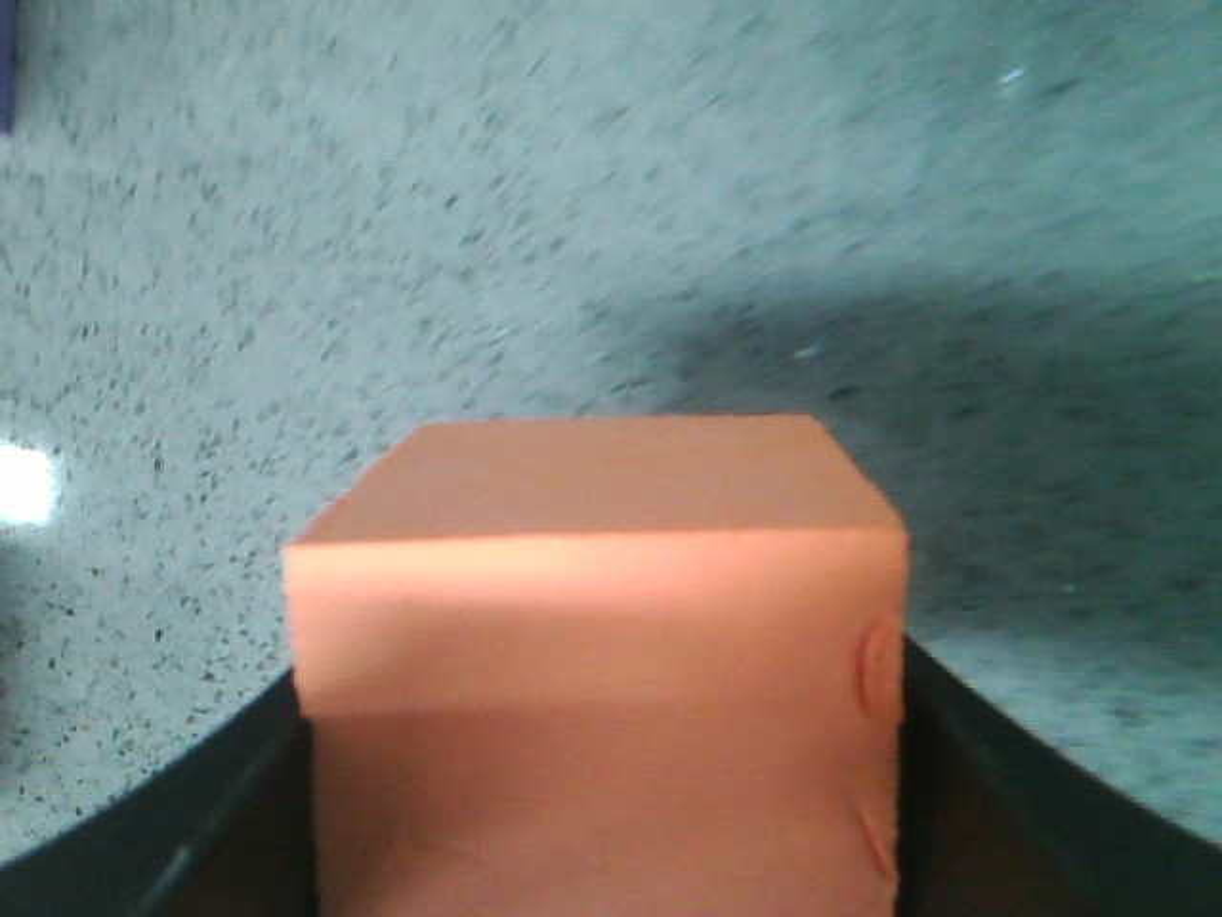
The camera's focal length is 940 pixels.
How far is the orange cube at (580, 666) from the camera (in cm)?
9.2
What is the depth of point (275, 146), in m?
0.221
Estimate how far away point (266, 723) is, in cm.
9.0
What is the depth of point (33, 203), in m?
0.237
